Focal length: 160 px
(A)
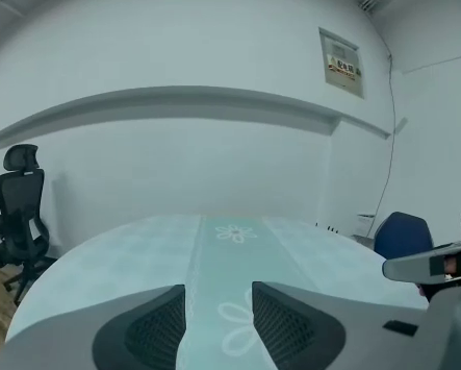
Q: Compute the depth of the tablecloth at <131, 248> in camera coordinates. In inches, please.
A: Approx. 14.3 inches.
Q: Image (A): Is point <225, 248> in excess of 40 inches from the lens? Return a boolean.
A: False
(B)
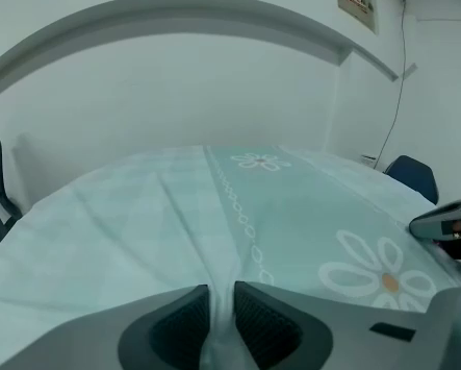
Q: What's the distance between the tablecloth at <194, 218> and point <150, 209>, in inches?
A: Approx. 2.5 inches.
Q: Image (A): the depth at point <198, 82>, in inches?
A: Approx. 33.7 inches.
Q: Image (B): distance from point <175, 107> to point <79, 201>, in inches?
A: Approx. 29.5 inches.
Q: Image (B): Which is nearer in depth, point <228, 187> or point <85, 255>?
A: Point <85, 255>.
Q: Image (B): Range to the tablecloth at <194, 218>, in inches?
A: Approx. 6.8 inches.
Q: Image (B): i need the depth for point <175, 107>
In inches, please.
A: Approx. 31.2 inches.
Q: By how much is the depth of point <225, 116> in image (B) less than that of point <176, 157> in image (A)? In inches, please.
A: 6.0 inches.
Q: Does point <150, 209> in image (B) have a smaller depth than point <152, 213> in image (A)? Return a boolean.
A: True
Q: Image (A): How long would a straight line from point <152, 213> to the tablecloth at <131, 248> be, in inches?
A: Approx. 29.4 inches.
